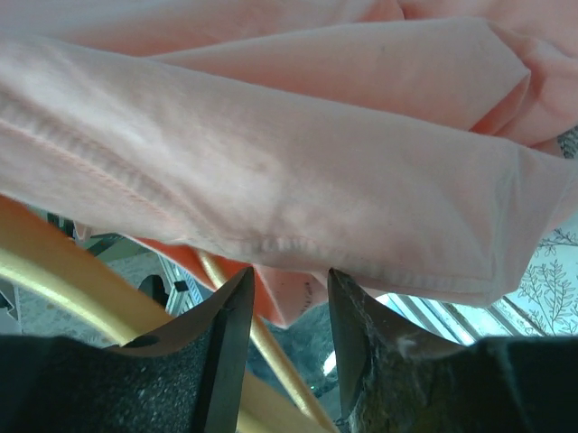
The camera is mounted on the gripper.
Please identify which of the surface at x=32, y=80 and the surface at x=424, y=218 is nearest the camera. Going with the surface at x=32, y=80.
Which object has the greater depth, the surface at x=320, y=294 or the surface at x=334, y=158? The surface at x=320, y=294 is farther.
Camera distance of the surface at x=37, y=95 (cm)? That's 10.7 centimetres.
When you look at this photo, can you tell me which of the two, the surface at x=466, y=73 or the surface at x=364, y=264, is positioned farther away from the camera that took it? The surface at x=466, y=73.
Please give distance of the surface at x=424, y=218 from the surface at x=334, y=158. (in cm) Around 4.2 centimetres.
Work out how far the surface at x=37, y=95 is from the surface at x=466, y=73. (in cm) My estimate is 21.1 centimetres.
